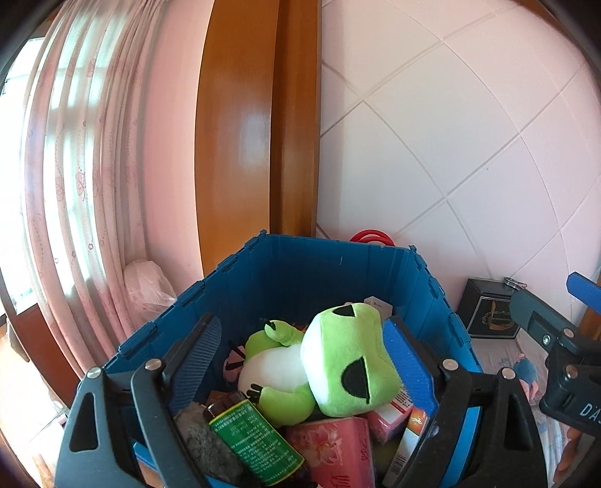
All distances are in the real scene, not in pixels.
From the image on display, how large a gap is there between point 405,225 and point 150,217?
1.267 m

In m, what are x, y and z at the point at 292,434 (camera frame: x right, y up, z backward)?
(-0.008, -0.203, -0.203)

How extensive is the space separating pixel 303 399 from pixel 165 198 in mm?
1172

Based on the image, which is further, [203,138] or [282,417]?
[203,138]

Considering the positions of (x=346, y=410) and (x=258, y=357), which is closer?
(x=346, y=410)

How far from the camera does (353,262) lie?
1.852 feet

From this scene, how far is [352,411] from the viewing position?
0.180 meters

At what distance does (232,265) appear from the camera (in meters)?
0.407

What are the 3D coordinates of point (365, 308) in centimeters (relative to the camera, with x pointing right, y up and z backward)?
(6.8, -5.6, -23.0)

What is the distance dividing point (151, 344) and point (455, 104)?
2.999 ft

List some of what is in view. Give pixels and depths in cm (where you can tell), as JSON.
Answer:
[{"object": "green plush frog", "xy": [338, 360], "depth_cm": 19.4}, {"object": "green label", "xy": [252, 439], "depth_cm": 14.9}, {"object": "black box", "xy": [485, 312], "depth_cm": 54.0}, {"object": "pink curtain", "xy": [86, 169]}, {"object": "blue folding crate", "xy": [338, 252], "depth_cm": 56.4}, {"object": "pink tissue pack", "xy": [334, 451], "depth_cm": 17.2}]

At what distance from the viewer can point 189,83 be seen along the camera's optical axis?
30.78 inches

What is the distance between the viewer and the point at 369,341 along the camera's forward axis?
200mm

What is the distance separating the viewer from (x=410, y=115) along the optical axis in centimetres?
55.7

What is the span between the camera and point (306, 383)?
0.217 m

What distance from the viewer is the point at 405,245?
0.700m

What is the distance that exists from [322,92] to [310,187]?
33.7cm

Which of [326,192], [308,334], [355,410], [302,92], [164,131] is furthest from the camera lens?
[164,131]
